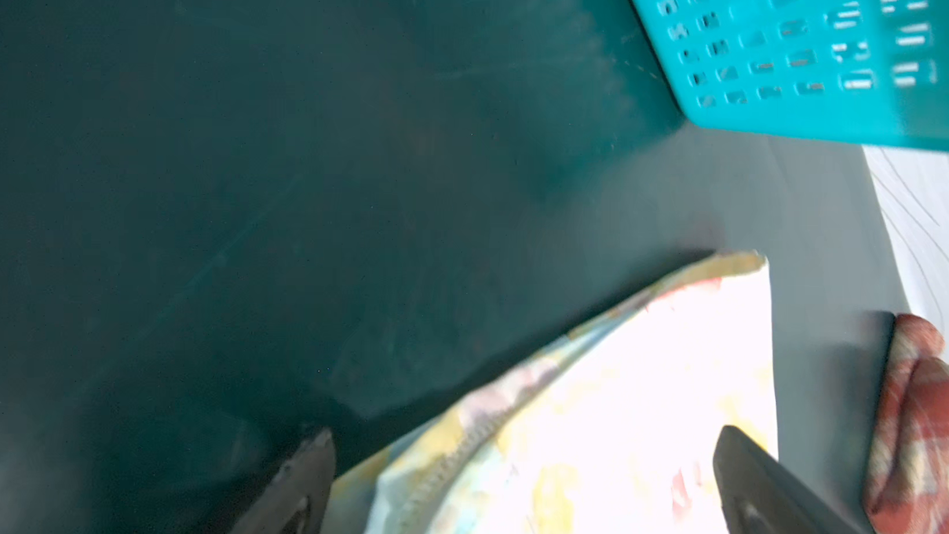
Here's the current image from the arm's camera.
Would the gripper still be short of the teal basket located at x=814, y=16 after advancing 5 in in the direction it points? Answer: No
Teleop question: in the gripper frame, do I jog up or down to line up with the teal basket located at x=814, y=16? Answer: Up
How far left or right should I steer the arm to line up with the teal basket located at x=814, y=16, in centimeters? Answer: 9.4 cm right
